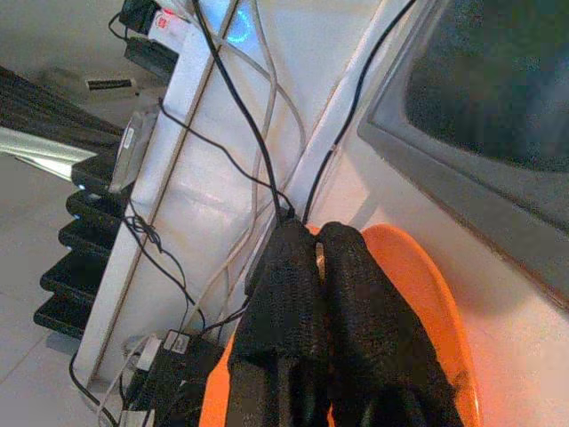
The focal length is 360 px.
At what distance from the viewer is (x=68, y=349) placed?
27.94 inches

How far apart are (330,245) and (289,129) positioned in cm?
42.8

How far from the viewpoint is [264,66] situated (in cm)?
45.3

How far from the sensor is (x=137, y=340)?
647 mm

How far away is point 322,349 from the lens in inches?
2.31

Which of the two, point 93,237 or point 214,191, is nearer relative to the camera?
point 214,191

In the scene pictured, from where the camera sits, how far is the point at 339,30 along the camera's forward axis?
1.490 feet

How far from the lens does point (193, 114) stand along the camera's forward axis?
486mm

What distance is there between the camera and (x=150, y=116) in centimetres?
45.7

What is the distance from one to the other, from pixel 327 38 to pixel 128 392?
1.960ft

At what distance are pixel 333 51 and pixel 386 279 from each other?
0.45 meters

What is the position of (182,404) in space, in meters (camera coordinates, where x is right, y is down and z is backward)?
(-0.151, 0.270, -0.511)

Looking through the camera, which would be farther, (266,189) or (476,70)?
(266,189)

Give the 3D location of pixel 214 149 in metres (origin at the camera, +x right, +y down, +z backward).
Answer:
(-0.102, -0.093, -0.501)

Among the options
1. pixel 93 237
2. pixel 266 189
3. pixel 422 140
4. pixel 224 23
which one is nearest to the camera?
pixel 422 140

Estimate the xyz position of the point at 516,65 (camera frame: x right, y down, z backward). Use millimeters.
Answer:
(240, -157, -371)

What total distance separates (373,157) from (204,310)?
0.40 m

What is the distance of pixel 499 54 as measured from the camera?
1.207 ft

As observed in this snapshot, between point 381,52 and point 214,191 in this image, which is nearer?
point 381,52

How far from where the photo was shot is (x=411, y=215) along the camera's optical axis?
233 millimetres

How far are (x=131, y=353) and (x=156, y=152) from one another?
0.36 metres

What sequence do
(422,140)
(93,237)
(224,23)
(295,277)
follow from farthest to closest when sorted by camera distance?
(93,237), (224,23), (422,140), (295,277)

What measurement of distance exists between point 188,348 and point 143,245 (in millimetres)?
176
